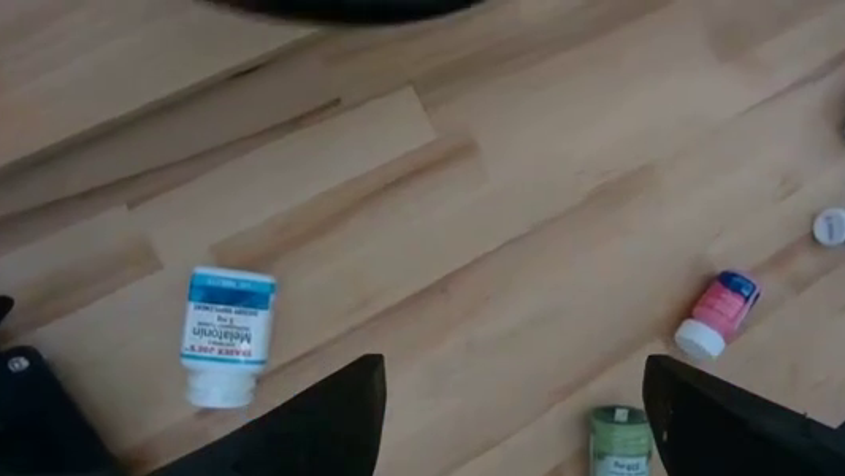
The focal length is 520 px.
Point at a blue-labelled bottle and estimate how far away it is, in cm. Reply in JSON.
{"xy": [230, 332], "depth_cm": 30.8}
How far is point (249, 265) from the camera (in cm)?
34.6
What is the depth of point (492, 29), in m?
0.386
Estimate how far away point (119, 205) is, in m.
0.320
